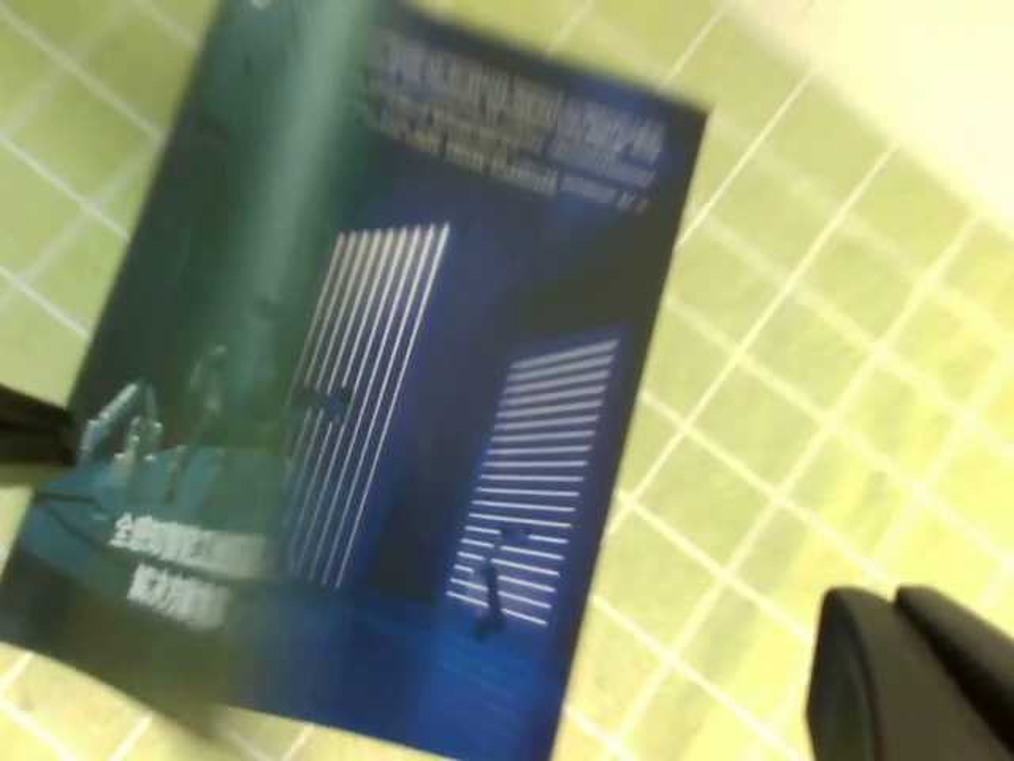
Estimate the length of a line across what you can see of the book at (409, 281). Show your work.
Actual size ≈ 29.0 cm
Endpoints: (260, 711), (494, 39)
Size in the image = √((494 - 260)² + (711 - 39)²) = 712 px
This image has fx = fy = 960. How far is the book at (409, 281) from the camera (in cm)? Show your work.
Depth = focal length × actual size / size in the image = 960 × 29.0 / 712 = 39.1 cm
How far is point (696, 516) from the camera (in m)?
0.398
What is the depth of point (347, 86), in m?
0.403
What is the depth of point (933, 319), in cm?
43.3
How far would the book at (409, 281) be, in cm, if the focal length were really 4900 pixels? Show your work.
Depth = focal length × actual size / size in the image = 4900 × 29.0 / 712 = 199.6 cm
